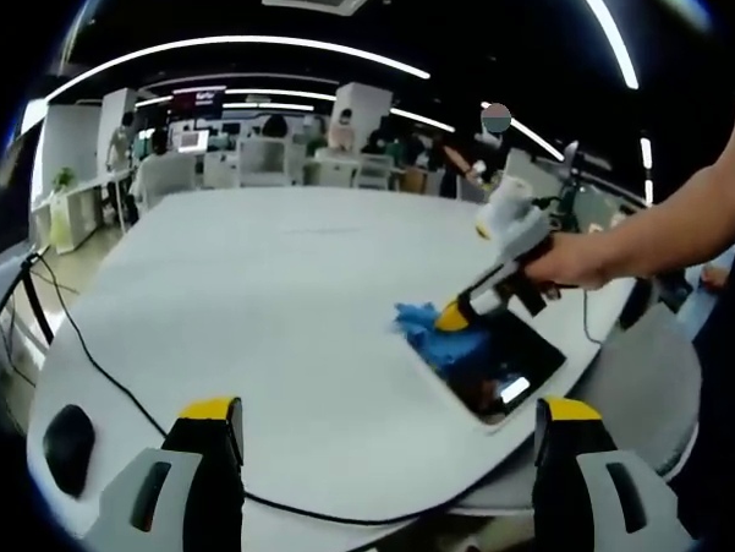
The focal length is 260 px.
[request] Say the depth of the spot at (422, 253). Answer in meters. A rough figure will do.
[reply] about 0.60 meters
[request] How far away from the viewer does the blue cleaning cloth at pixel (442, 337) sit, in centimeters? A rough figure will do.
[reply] about 31 centimeters
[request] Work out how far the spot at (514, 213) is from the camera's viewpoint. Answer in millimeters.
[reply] about 226 millimeters
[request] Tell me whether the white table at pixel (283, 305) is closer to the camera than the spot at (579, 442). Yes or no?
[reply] no
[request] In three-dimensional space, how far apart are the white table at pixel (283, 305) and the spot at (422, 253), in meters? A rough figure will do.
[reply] about 0.37 meters
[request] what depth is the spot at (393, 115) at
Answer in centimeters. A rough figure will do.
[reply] about 316 centimeters
